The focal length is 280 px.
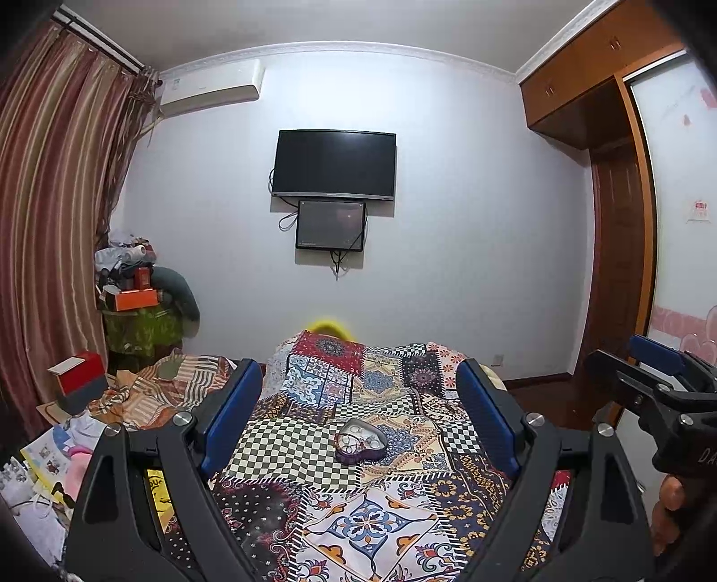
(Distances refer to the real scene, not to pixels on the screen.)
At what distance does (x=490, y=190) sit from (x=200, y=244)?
199.5 cm

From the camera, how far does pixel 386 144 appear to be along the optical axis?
152.1 cm

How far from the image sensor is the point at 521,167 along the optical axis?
162.9 centimetres

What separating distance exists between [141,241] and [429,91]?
2282mm

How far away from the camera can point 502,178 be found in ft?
5.37

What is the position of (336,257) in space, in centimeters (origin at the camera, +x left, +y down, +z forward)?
(14.0, -19.0, 167.7)

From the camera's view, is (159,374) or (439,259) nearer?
(159,374)

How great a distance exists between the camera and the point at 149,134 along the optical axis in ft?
4.86

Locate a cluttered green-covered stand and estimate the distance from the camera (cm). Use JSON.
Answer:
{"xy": [138, 323], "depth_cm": 120.2}

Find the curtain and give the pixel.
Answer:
[53, 201]

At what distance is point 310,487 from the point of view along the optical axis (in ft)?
1.21

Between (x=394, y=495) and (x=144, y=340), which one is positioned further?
(x=144, y=340)

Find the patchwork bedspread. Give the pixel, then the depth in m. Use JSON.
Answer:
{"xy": [371, 524], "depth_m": 0.260}

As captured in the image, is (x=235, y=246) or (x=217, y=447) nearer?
(x=217, y=447)

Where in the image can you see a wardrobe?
(648, 201)

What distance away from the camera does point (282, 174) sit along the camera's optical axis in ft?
4.99

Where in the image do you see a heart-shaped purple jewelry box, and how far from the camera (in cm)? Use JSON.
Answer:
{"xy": [360, 444], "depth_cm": 47.6}

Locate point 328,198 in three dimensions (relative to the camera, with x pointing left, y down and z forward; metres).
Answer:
(0.184, -0.538, 1.571)

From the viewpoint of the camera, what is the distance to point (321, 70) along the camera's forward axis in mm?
1493

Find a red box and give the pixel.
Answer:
(80,381)

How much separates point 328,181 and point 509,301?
146.7 centimetres

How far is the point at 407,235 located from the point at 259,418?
1.38 m

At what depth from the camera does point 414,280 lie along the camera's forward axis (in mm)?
1713
